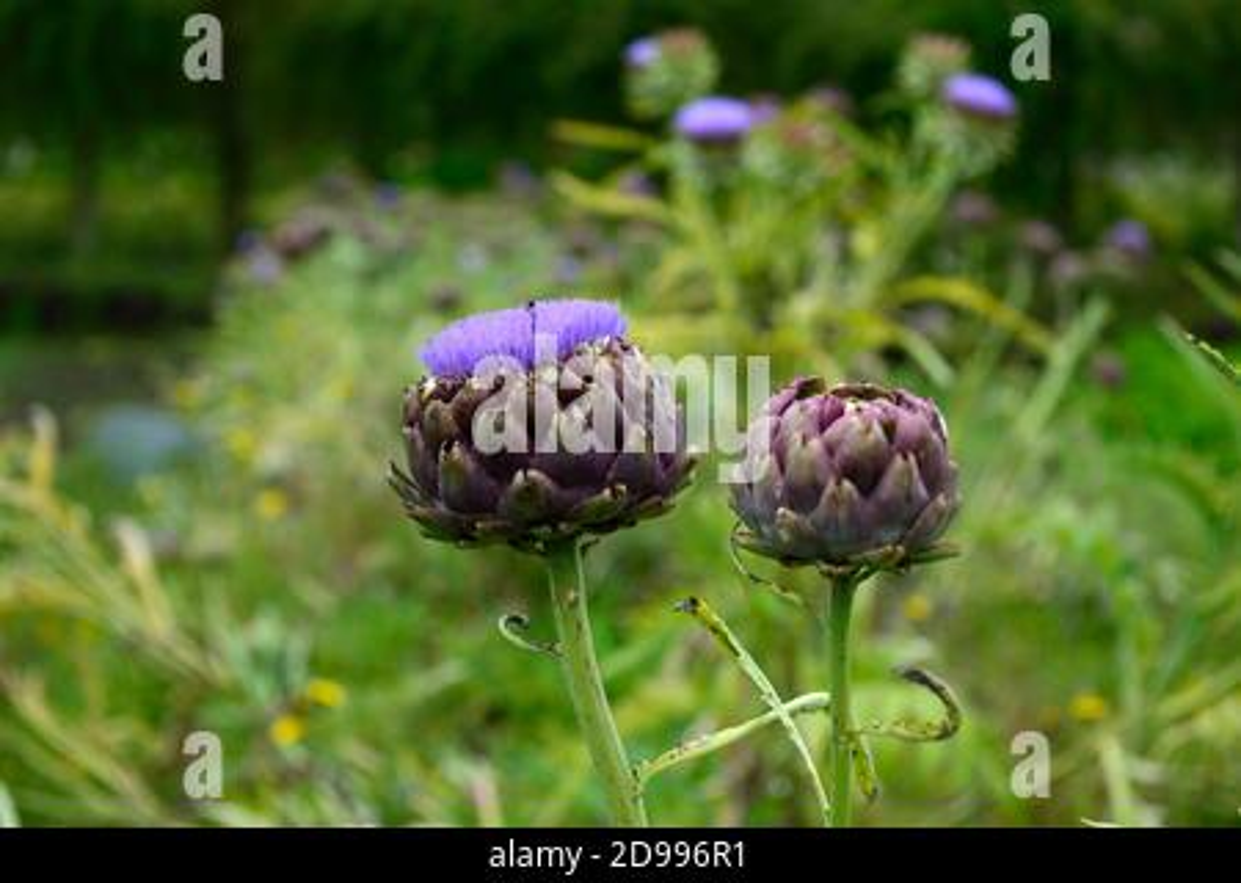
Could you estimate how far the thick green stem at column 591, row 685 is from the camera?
94.7 centimeters

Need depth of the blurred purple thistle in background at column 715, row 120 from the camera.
220.2 centimeters

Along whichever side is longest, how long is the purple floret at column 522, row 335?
6.7 centimeters

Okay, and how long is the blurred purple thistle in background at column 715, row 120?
6.2 centimeters

